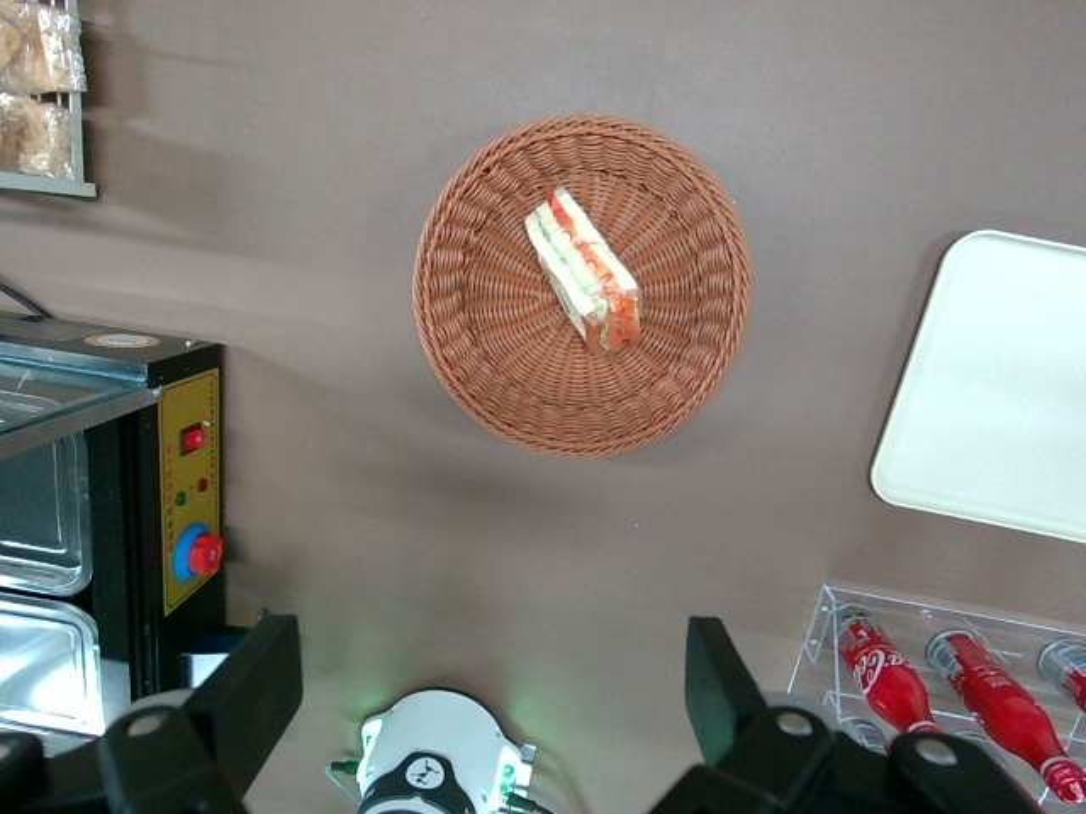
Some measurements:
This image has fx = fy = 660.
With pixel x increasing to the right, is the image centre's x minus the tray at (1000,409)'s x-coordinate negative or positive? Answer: negative
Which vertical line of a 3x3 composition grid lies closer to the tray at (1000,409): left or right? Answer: right
